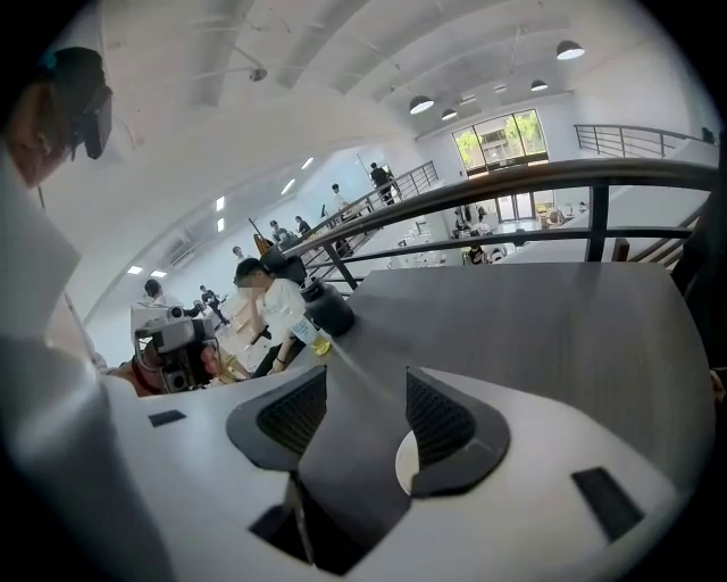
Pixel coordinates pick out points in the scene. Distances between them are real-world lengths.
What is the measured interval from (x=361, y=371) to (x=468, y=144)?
7088mm

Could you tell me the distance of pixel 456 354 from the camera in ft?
1.200

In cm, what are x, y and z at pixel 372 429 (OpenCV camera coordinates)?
(2.0, 30.6, 32.6)

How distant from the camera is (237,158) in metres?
1.795

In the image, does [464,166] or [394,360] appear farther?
[464,166]

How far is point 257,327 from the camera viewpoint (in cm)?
125.3

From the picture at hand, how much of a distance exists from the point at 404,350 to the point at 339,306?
264 mm

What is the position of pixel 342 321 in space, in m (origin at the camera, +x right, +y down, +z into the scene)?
(-0.073, 0.105, 0.603)

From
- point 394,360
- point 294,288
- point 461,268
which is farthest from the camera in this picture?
point 294,288

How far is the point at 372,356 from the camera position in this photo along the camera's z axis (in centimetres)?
48.9

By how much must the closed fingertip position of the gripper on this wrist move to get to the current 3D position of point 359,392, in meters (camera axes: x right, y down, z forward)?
(-0.003, 0.212, 0.309)

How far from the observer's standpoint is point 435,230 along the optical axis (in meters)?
6.054

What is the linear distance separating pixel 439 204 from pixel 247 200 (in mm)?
5919

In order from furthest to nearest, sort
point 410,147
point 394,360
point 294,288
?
point 410,147 → point 294,288 → point 394,360

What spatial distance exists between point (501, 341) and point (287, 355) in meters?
1.099

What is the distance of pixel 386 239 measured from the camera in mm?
3757

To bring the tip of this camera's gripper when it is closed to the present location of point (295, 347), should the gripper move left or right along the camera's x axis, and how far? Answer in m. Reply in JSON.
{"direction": "left", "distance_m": 0.421}

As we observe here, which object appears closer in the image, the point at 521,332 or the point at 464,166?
the point at 521,332

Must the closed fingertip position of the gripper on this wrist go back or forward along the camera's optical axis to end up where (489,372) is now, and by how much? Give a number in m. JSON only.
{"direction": "forward", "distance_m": 0.187}

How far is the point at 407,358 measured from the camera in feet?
1.399

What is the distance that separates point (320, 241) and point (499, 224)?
6957 millimetres

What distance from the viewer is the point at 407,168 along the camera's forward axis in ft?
15.173

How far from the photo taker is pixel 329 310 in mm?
572

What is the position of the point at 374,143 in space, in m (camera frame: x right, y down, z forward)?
(0.286, -3.806, 3.654)

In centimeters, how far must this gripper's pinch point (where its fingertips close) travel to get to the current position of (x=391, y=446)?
31.8

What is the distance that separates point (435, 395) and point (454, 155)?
699.4cm

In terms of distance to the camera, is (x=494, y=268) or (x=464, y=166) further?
(x=464, y=166)
